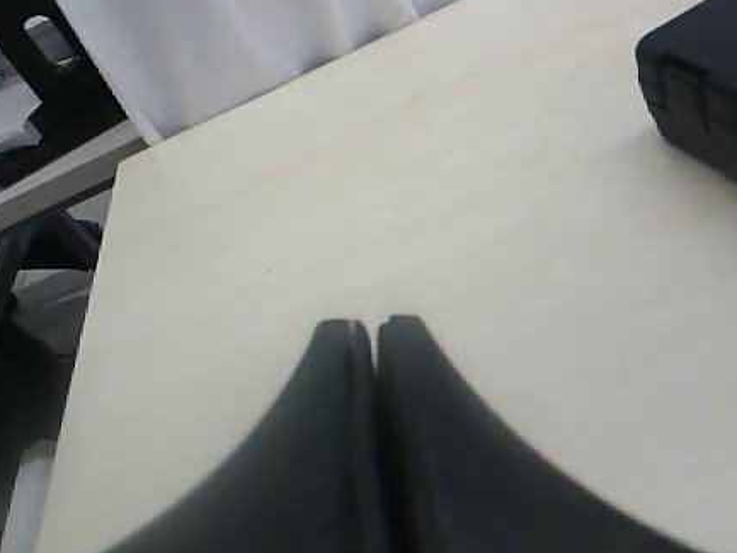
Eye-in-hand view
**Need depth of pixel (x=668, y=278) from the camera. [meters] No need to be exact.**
0.35

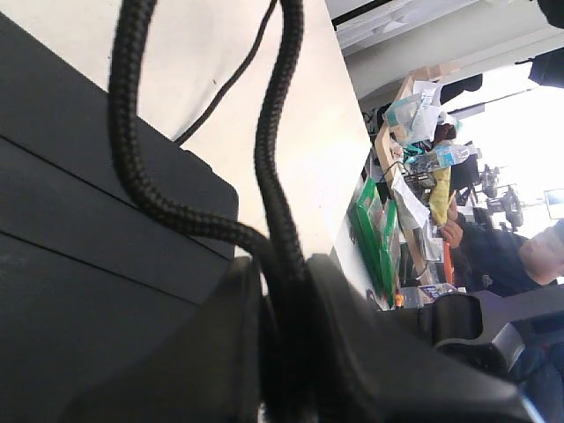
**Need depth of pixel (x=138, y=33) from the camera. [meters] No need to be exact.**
0.09

